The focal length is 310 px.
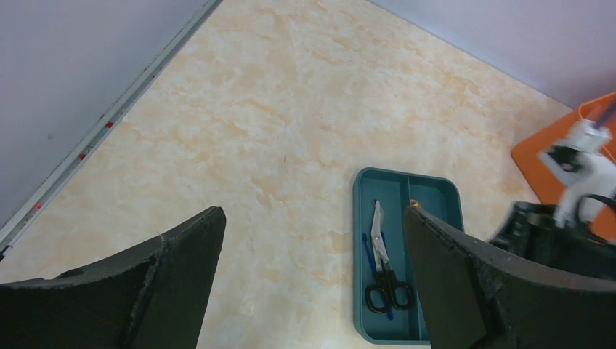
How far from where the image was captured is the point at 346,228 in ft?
1.362

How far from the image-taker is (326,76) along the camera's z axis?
50.5cm

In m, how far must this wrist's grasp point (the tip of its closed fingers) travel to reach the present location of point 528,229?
0.207

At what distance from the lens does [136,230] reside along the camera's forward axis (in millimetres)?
354

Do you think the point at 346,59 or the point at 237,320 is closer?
the point at 237,320

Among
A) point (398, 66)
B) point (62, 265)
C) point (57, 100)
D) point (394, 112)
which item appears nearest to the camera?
point (62, 265)

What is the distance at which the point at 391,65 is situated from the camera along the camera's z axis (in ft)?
1.807

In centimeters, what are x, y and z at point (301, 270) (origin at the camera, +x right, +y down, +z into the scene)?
(-1.4, 11.6, 38.1)

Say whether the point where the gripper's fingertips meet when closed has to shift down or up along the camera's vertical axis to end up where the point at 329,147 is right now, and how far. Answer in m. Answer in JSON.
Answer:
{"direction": "up", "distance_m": 0.059}

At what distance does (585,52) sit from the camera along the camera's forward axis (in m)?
0.562

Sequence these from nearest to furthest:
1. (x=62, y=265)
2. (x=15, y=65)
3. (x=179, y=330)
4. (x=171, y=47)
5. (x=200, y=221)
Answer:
(x=179, y=330)
(x=200, y=221)
(x=15, y=65)
(x=62, y=265)
(x=171, y=47)

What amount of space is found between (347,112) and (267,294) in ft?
0.941

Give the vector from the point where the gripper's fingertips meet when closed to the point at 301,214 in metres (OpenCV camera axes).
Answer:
(-0.016, 0.033, 0.258)

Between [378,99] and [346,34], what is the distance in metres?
0.140

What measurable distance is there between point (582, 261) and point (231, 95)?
0.425 metres

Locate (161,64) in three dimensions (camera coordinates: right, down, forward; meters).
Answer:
(-0.216, -0.157, 0.444)

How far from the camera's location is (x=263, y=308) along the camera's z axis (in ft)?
1.163

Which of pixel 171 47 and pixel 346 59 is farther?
pixel 346 59

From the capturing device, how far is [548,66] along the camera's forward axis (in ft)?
1.995

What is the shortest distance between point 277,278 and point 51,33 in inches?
13.64

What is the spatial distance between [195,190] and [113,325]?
33.5 cm

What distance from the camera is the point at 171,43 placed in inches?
18.14

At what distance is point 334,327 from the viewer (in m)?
0.366

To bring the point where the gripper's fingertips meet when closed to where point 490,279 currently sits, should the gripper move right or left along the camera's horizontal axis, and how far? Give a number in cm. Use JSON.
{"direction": "right", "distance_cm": 4.4}

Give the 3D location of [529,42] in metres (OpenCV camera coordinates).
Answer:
(0.407, -0.248, 0.582)

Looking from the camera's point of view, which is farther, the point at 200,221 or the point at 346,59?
the point at 346,59

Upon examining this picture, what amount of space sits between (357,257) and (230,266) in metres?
0.151
